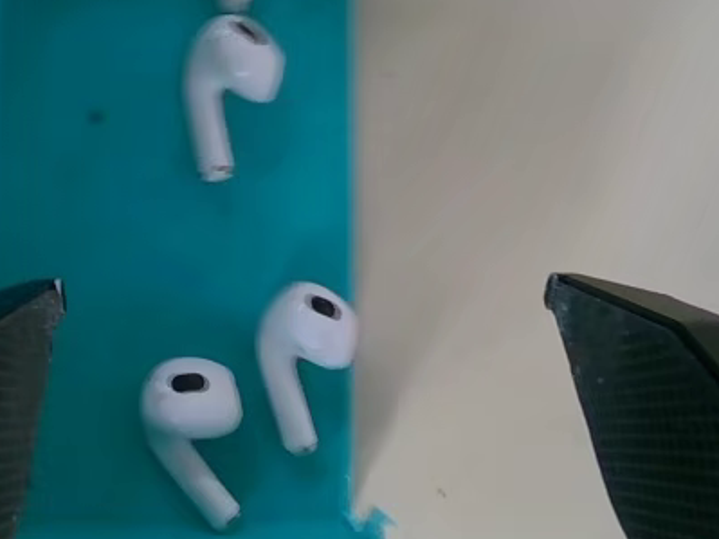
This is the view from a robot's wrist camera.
<question>Which one is more distant from the lens: the point at 615,420 or the point at 382,143?</question>
<answer>The point at 382,143</answer>
<question>Which one is more distant from the lens: the point at 291,285 or the point at 42,374?</question>
<answer>The point at 291,285</answer>
<question>what depth is the point at 278,442 at</question>
<answer>18.0 cm</answer>
<question>Judging from the image, how far is the point at 172,157 from the point at 278,442?</question>
<answer>7.9 cm</answer>
<question>Any idea how far the point at 382,143 is from the point at 42,374?</question>
<answer>13.4 cm</answer>
